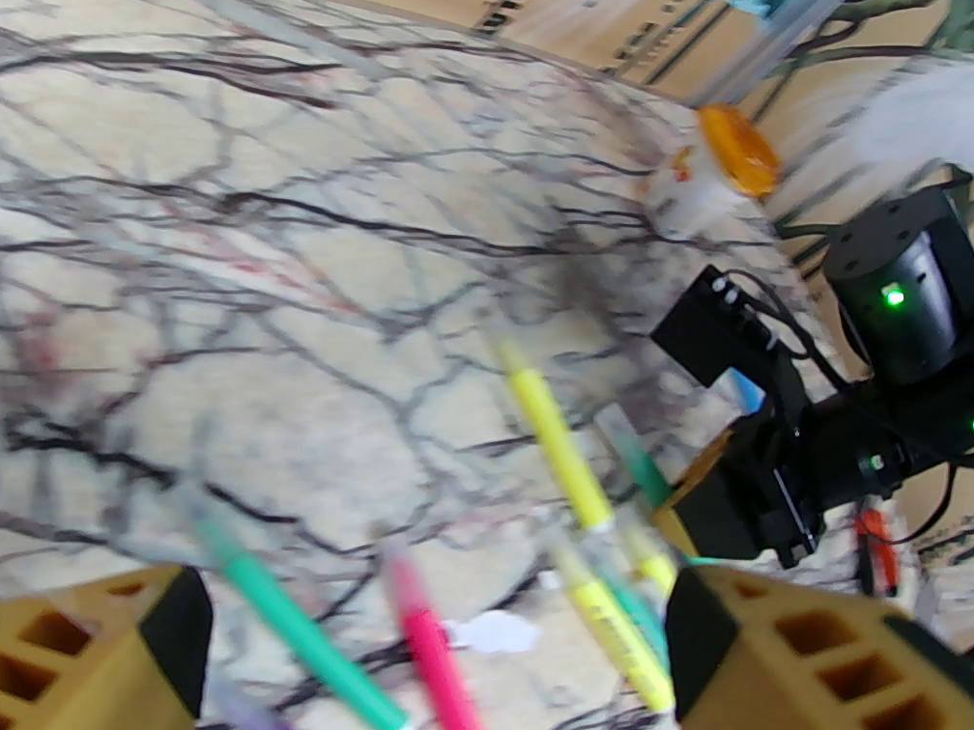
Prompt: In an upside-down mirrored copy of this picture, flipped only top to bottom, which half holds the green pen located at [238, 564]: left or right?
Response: left

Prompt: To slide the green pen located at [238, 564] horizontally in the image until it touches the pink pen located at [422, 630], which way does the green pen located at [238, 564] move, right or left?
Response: right

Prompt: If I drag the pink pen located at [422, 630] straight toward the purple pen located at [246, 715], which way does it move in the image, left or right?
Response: left

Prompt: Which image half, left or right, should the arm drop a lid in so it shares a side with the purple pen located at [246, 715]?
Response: left

